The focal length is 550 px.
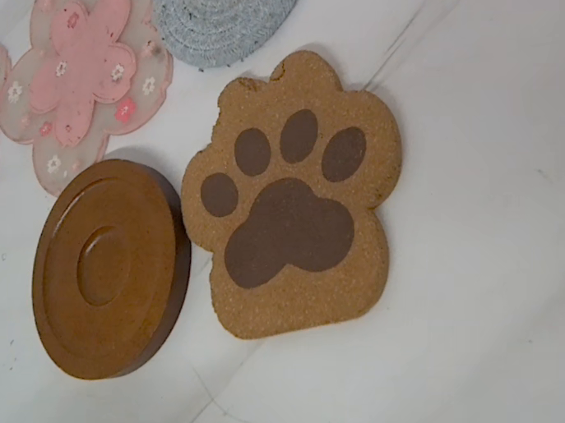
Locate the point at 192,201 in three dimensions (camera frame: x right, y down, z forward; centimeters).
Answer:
(-4.4, -0.6, 28.5)

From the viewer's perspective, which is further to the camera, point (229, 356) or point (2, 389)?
point (2, 389)

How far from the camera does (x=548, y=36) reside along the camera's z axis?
20.5cm

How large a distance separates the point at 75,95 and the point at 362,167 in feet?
0.69

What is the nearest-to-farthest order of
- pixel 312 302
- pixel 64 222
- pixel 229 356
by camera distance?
pixel 312 302 < pixel 229 356 < pixel 64 222

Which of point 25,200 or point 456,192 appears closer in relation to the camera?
point 456,192

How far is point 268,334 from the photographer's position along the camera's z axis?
254 millimetres

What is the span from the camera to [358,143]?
0.24m

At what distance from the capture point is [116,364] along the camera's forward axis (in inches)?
11.49

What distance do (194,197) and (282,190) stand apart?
2.07 inches

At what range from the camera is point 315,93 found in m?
0.25

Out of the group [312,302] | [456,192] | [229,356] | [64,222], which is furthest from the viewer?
[64,222]

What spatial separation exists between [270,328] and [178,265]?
0.198ft

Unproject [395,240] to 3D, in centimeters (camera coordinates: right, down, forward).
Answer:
(4.8, 1.0, 22.9)

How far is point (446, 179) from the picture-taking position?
0.22 metres

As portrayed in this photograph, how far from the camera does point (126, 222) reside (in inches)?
12.04

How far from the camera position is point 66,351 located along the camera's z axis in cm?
31.3

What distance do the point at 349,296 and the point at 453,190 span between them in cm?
5.9

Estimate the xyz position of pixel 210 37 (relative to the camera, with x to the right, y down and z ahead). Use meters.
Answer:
(-0.038, -0.089, 0.297)

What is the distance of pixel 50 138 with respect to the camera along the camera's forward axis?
14.32 inches

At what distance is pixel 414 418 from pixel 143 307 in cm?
14.4

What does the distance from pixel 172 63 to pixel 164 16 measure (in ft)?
0.09

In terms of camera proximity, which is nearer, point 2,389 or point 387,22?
point 387,22
